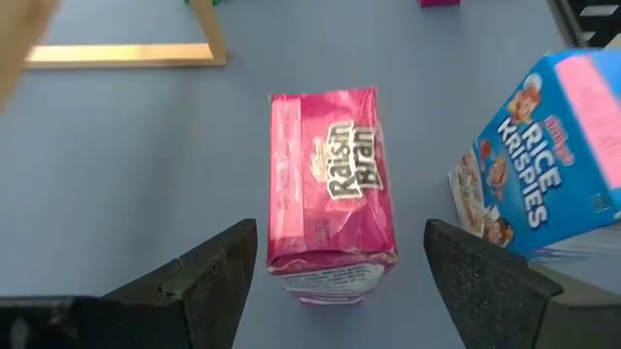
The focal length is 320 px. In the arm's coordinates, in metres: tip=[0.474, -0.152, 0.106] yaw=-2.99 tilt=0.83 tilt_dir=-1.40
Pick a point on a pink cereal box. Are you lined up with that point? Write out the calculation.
Pink cereal box: pixel (333, 245)
Going straight down, the gripper lands at: (342, 232)
Error right in the image ≈ -0.004 m
Error up in the image ≈ -0.008 m
Image right, in the arm's axes = (cos(yaw), sin(yaw)) = (cos(-2.99), sin(-2.99)) = (-0.989, -0.151)
Image up, in the arm's axes = (-sin(yaw), cos(yaw)) = (0.151, -0.989)
Move = error right · image right + error up · image up = -0.004 · (-0.989, -0.151) + (-0.008) · (0.151, -0.989) = (0.003, 0.009) m
New position = tip + move = (0.474, -0.152) + (0.003, 0.009) = (0.477, -0.143) m
Distance to move = √(0.003² + 0.009²) = 0.009 m
Lined up (within 0.02 m)? 0.009 < 0.02, so yes
